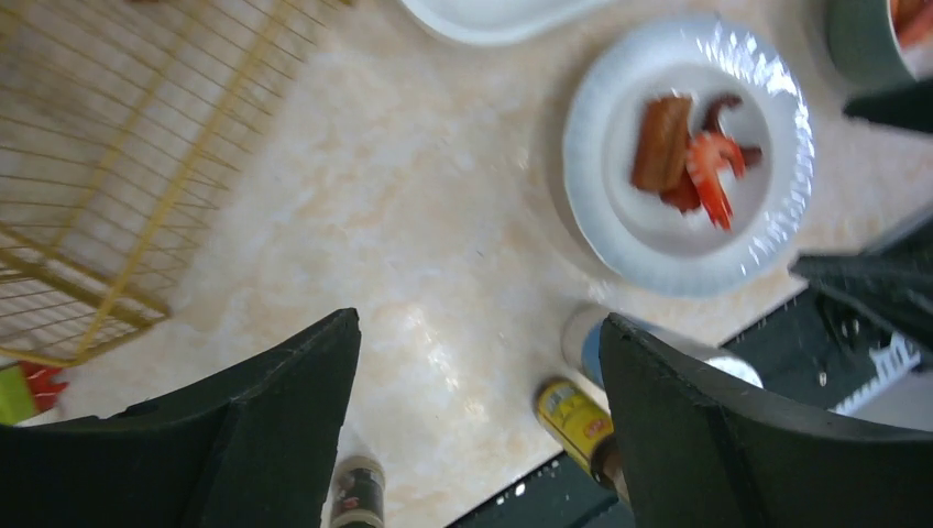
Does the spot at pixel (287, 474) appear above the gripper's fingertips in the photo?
No.
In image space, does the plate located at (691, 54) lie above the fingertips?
Yes.
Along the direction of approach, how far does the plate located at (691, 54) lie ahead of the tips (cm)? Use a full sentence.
To be level with the plate located at (691, 54), the gripper must still advance 26.6 centimetres.
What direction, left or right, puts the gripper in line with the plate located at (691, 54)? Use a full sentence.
Horizontally, the plate located at (691, 54) is offset from the gripper to the right.
